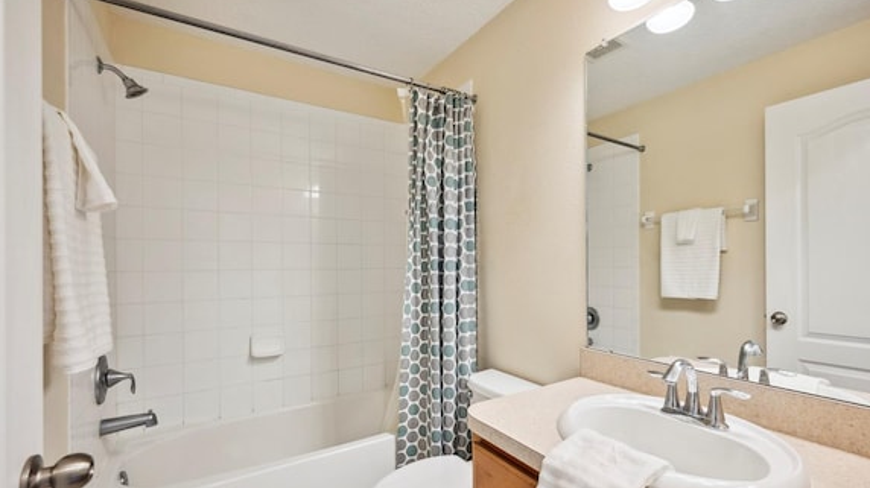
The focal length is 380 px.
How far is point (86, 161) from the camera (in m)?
1.12
